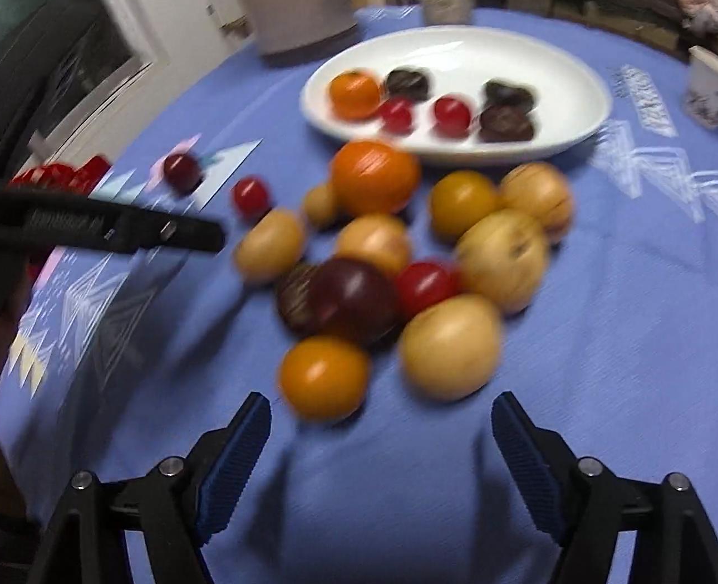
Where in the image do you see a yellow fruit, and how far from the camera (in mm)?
(451, 348), 126 mm

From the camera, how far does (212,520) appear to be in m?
0.065

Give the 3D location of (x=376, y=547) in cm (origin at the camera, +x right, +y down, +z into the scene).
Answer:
(0.6, 11.1, 11.9)

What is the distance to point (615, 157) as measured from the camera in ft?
0.648

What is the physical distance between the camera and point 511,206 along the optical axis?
0.157 metres

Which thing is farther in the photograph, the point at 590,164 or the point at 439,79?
the point at 439,79

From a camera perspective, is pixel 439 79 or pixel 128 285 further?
pixel 439 79

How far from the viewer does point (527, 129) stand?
189mm

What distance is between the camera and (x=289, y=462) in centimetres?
14.8

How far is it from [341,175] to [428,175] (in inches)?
2.93

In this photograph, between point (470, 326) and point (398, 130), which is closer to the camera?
point (470, 326)

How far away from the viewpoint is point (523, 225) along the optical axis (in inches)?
5.61

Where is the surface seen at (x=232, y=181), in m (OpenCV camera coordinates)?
(-0.110, -0.096, 0.272)

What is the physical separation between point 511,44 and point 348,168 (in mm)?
282

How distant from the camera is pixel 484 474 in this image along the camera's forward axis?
12.6 cm

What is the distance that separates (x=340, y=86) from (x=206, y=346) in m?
0.212

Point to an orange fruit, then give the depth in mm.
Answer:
(325, 377), 132 mm

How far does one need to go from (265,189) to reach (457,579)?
0.250m

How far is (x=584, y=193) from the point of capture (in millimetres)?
187
